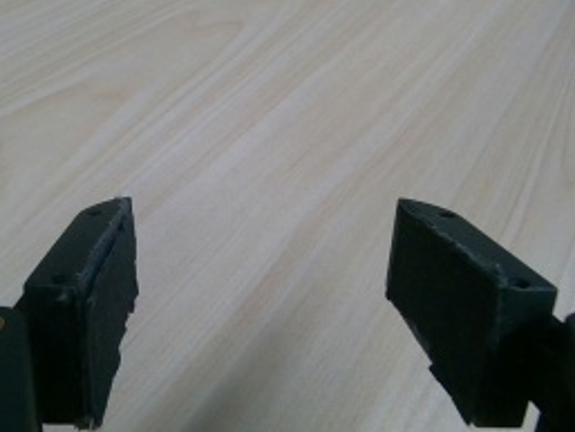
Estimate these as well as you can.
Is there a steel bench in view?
no

